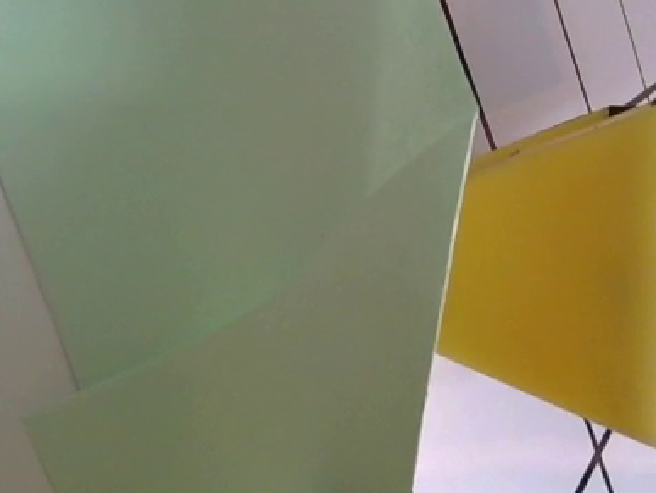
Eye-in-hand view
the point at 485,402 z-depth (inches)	7
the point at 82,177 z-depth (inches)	4
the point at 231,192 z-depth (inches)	5
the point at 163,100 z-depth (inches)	5
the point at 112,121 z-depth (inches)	5
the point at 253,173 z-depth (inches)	5
